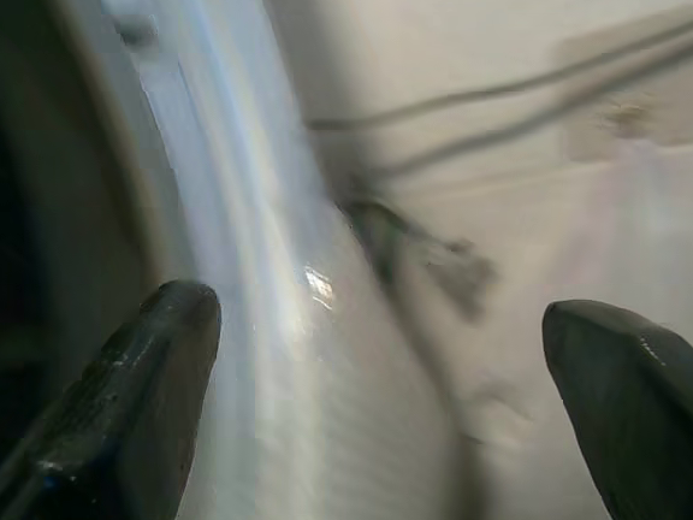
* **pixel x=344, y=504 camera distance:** 21.2 centimeters
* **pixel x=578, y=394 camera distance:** 8.8 centimeters
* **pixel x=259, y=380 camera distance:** 20.2 centimeters
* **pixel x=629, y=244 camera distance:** 34.7 centimeters
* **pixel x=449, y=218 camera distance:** 40.1 centimeters
